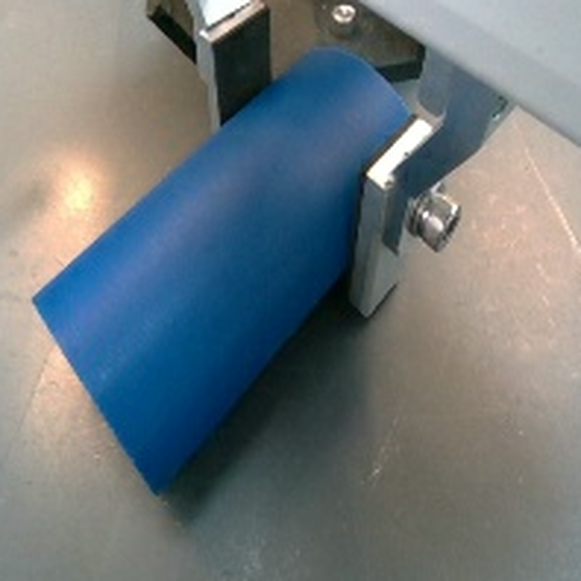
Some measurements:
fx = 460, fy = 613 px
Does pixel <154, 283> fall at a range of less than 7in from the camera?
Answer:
Yes
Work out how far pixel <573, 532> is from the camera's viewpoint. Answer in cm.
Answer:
~10.8cm
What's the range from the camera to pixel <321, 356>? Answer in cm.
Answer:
~13.3cm
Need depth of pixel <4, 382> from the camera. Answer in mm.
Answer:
~135mm
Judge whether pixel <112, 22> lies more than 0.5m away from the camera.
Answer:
No
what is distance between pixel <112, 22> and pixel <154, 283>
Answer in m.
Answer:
~0.155m
